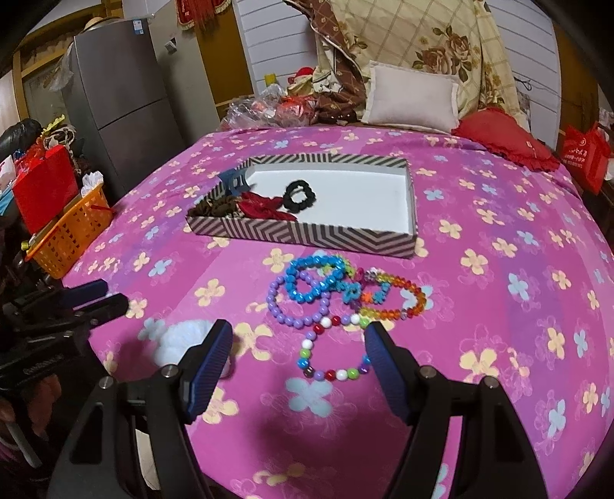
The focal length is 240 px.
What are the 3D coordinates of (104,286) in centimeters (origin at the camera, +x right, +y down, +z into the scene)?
(-19.0, 2.4, 17.6)

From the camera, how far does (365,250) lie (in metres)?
0.263

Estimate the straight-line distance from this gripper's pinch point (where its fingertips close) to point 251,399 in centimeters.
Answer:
9.9

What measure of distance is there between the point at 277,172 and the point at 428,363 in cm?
44.1

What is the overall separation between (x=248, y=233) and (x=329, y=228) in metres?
0.115

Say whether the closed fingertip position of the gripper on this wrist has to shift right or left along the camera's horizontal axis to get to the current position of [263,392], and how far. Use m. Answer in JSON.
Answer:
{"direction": "left", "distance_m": 0.029}

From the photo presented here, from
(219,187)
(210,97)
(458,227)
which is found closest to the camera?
(458,227)

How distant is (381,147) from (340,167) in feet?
0.480

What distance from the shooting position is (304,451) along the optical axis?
0.135m

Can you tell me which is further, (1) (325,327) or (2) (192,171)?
(2) (192,171)

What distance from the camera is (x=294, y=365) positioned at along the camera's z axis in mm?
191

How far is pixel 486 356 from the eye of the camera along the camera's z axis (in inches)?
5.92

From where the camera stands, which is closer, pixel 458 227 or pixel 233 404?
pixel 233 404

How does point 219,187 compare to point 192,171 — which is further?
point 192,171

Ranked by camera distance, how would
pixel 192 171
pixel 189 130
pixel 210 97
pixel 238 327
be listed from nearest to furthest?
pixel 238 327
pixel 192 171
pixel 210 97
pixel 189 130

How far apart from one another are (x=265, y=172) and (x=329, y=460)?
1.641 feet

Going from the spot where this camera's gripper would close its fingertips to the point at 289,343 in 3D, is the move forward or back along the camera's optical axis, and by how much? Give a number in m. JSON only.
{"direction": "forward", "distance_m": 0.078}

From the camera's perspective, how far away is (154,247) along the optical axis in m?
0.367

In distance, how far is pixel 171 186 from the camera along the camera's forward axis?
0.576 m

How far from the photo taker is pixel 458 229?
0.883 feet

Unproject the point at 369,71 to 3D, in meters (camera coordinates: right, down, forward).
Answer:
(0.337, -0.879, 0.775)

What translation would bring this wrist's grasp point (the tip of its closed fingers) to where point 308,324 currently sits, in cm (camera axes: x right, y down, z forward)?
(1.1, 2.2, 8.5)

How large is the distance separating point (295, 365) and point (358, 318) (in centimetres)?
7.0

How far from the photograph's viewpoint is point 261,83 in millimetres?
1084

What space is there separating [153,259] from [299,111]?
34.02 inches

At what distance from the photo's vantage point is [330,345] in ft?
0.651

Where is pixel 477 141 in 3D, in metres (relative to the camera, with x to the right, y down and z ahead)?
(0.568, -0.380, 0.497)
